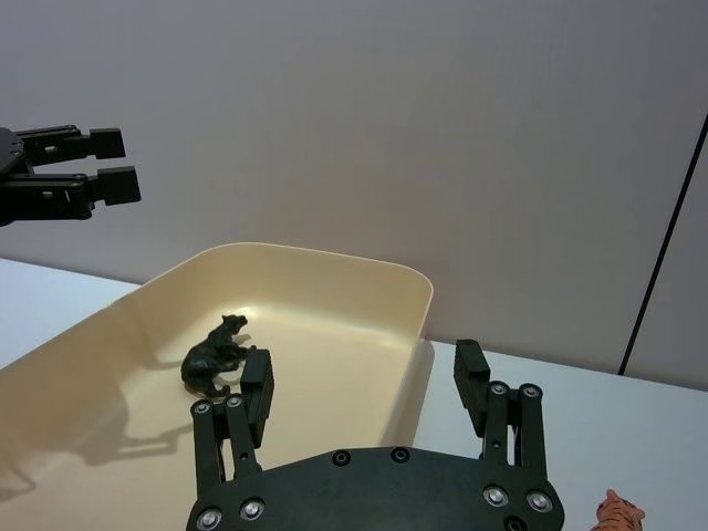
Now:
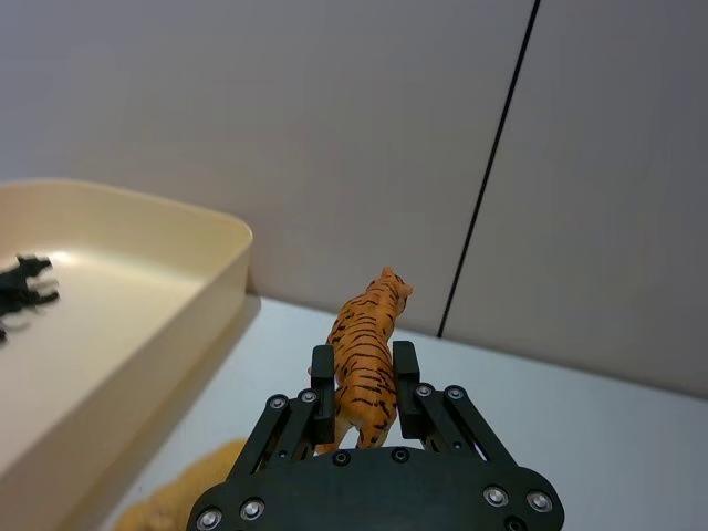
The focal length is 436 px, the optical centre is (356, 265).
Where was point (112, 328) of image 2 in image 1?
[309, 379]
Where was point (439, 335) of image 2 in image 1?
[621, 372]
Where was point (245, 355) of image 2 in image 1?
[437, 403]
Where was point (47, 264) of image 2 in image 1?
[244, 321]
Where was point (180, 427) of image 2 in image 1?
hidden
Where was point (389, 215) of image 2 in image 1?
[568, 256]
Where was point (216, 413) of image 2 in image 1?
hidden
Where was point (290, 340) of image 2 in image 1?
hidden
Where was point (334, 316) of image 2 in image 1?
[508, 358]
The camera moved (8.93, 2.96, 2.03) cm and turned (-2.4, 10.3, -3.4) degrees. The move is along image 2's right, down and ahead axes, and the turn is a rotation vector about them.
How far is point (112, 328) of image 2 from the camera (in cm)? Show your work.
In image 1: (309, 379)
Lens distortion: small
Corrected for the turn = (309, 379) rotated by (2.4, -10.3, 3.4) degrees = (222, 358)
Disparity in x = 222 − 112 = 110 px
Pixels from centre = 222 − 356 = -134 px
Depth = (focal length × move right − pixels from centre × move ahead) / disparity = (436 × 8.93 − (-134) × 2.03) / 110 = (3893.48 − (-272.02)) / 110 = 4165.5 / 110 = 37.9 cm
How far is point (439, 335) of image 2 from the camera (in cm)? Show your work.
In image 1: (621, 372)
Lens distortion: small
Corrected for the turn = (621, 372) rotated by (2.4, -10.3, 3.4) degrees = (516, 357)
Disparity in x = 516 − 439 = 77 px
Pixels from centre = 516 − 356 = 160 px
Depth = (focal length × move right − pixels from centre × move ahead) / disparity = (436 × 8.93 − 160 × 2.03) / 77 = (3893.48 − 324.8) / 77 = 3568.68 / 77 = 46.3 cm
